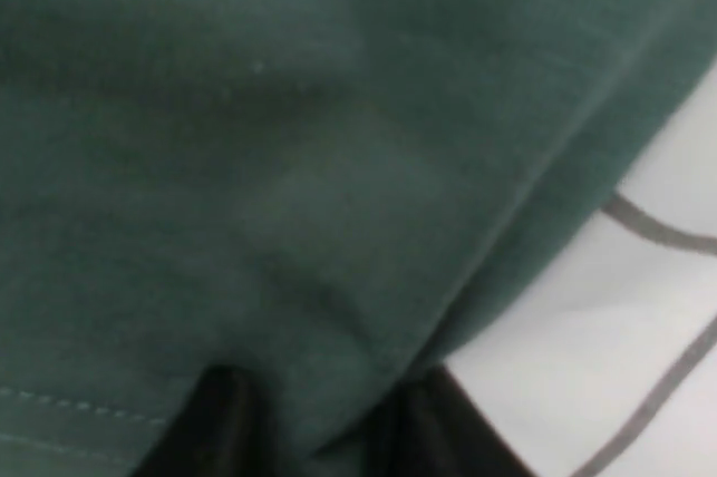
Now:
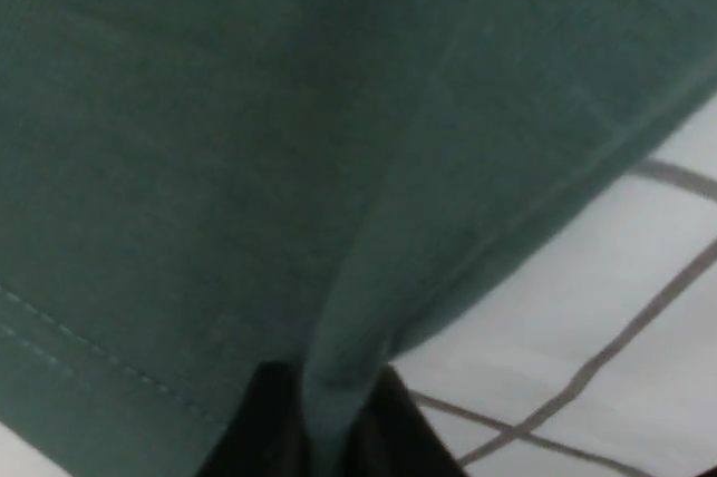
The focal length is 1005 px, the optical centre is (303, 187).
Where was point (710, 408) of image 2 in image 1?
out of view
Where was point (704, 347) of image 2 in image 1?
out of view
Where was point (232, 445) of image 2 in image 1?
on the gripper
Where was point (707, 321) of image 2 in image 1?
out of view
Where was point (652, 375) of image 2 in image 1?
out of view
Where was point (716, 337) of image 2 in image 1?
out of view
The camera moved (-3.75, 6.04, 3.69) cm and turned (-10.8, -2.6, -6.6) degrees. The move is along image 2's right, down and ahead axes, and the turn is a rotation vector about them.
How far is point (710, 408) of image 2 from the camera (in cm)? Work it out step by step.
Same point in image 1: out of view, so can't triangulate
Estimated depth ≈ 16.0 cm
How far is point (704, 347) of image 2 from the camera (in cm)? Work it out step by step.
Same point in image 1: out of view, so can't triangulate
Estimated depth ≈ 15.0 cm
